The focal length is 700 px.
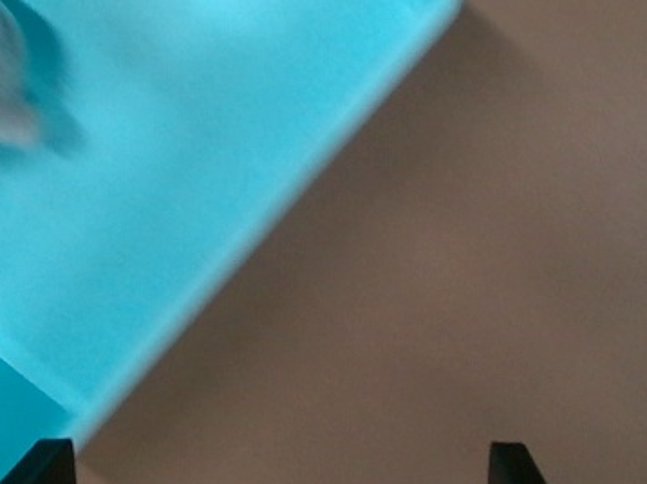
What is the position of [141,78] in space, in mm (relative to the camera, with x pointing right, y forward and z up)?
(-88, 337, 80)

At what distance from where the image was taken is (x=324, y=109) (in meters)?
0.328

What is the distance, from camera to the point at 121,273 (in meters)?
0.370

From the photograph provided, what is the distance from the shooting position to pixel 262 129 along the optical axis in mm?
336

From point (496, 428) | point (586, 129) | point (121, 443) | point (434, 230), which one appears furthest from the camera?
point (121, 443)

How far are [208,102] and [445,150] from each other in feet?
0.379

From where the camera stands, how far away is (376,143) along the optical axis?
0.331 meters

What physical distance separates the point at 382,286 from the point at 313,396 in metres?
0.073

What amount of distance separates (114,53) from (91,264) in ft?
0.366

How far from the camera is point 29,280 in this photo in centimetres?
38.1

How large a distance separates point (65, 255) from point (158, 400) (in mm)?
94

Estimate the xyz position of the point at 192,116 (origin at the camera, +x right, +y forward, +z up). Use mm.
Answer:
(-64, 339, 61)

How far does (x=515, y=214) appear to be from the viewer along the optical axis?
0.332m

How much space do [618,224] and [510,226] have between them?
5.0cm

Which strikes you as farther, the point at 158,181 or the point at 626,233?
the point at 158,181

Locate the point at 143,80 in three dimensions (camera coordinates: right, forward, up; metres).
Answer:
(-0.087, 0.337, 0.079)

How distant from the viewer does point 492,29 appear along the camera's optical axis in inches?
12.14

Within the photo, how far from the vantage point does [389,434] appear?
377 millimetres

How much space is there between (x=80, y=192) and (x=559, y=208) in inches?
9.39

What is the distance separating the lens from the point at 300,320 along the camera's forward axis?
0.364 metres

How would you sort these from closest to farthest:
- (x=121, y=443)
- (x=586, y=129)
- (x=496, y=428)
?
(x=586, y=129)
(x=496, y=428)
(x=121, y=443)

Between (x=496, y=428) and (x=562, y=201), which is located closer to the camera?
(x=562, y=201)

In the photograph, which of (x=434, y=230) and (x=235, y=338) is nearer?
(x=434, y=230)
